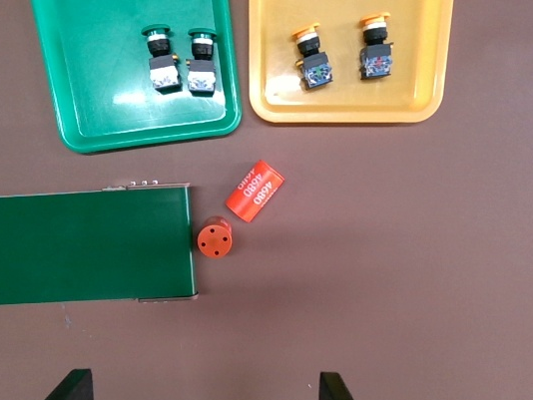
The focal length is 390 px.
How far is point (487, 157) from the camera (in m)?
0.568
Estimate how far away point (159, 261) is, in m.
0.524
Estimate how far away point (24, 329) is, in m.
0.616
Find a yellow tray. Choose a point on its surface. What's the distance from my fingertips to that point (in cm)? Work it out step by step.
Where the fingertips would meet: pixel (209, 381), depth ≈ 16.4 cm
Yellow tray: pixel (404, 97), depth ≈ 54.6 cm
Forward = object depth - fingertip depth = 54.6 - 16.4 = 38.2 cm
Right of the fingertips ≈ 25.2 cm
Down from the fingertips ≈ -26.5 cm
Total distance = sqrt(forward^2 + right^2 + down^2) = sqrt(38.2^2 + 25.2^2 + (-26.5)^2) = 52.9 cm
